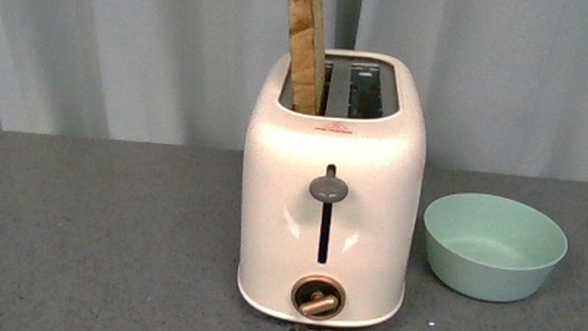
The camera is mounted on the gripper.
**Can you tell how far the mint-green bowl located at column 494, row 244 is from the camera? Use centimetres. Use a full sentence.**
The range from the camera to the mint-green bowl located at column 494, row 244 is 56 centimetres.

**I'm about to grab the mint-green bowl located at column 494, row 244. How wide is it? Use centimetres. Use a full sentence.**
The width of the mint-green bowl located at column 494, row 244 is 11 centimetres.

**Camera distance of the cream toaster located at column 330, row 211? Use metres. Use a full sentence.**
The cream toaster located at column 330, row 211 has a depth from the camera of 0.37 metres.

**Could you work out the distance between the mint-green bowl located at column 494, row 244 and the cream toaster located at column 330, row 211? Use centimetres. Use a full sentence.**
The mint-green bowl located at column 494, row 244 and the cream toaster located at column 330, row 211 are 26 centimetres apart.

